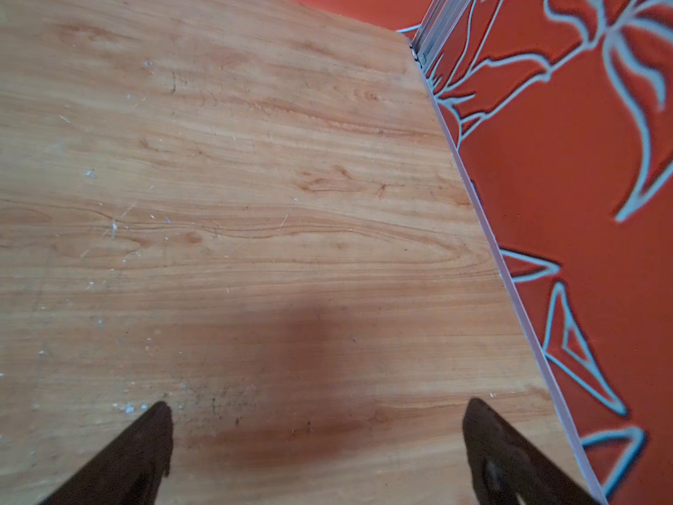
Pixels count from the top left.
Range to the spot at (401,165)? 30.9 cm
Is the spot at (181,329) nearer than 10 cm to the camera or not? nope
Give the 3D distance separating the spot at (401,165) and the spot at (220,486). 27.8 cm
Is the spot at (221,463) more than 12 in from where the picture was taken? nope
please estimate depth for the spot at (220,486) 14.6 cm
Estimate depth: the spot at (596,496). 25.8 cm
